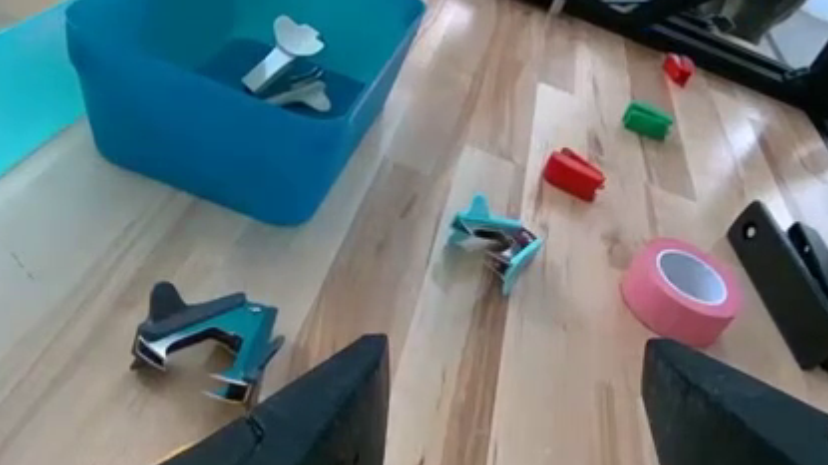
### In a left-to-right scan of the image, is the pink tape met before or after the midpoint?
After

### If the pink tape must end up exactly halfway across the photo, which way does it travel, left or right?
Left

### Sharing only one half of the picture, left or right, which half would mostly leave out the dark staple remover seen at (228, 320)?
Right

